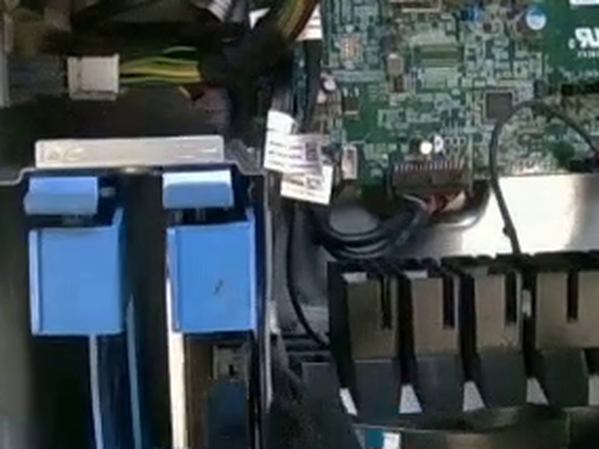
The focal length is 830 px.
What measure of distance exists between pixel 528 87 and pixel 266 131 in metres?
0.13

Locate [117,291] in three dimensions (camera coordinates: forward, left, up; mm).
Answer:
(199, 44, -16)

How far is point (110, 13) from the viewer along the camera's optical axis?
9.71 inches

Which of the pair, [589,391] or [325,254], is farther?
[325,254]

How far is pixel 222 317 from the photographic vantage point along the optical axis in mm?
202

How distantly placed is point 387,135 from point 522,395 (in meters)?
0.12

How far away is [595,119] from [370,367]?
0.15 m

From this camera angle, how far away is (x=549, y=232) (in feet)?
1.21

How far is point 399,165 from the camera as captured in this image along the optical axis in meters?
0.34

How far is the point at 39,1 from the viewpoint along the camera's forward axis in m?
0.21

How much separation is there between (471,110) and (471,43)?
0.089ft

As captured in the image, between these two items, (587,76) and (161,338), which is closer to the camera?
(161,338)

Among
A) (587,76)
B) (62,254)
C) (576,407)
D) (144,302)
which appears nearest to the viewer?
(62,254)

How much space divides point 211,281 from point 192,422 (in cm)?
3.9

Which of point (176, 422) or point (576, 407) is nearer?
point (176, 422)

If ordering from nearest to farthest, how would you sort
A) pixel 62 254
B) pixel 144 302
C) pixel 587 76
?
pixel 62 254 → pixel 144 302 → pixel 587 76

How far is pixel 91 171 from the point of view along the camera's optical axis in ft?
0.64

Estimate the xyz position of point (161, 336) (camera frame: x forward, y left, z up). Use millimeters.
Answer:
(244, 41, -32)

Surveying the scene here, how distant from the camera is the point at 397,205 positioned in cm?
35.0

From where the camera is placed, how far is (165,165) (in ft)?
0.65

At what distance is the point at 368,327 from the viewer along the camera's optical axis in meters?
0.28

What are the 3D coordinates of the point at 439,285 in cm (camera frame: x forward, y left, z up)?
(27.7, -4.5, -1.9)

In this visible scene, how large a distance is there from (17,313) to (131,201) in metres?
0.04
